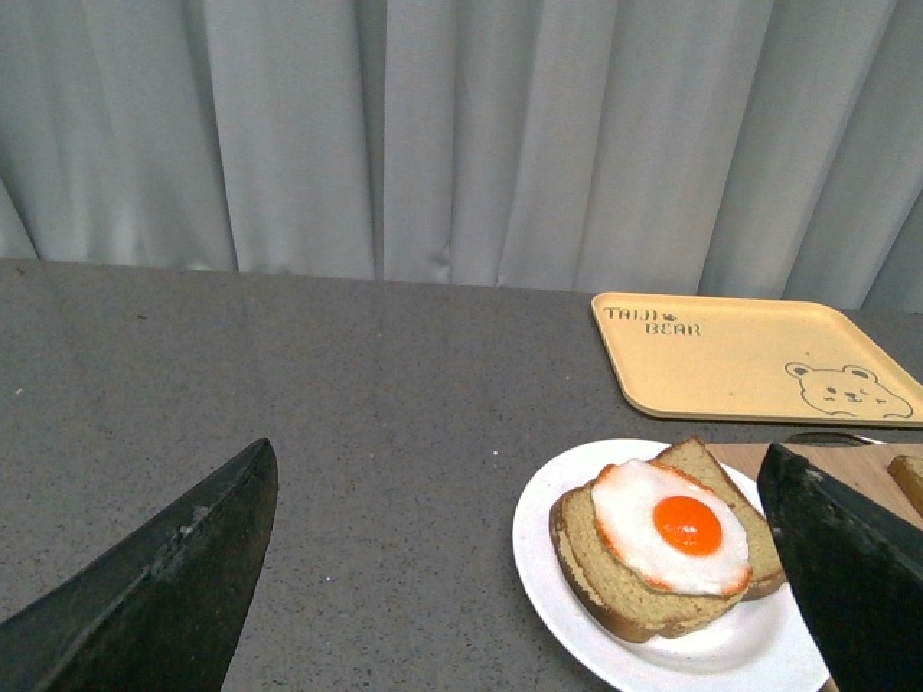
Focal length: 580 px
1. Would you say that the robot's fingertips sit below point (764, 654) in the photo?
No.
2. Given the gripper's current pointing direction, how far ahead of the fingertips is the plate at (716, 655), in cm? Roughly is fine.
Around 12 cm forward.
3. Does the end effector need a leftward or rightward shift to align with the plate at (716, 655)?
Looks like right.
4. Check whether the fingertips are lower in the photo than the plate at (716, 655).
No.
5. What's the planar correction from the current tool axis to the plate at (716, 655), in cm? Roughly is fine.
Shift 14 cm right and 25 cm down.
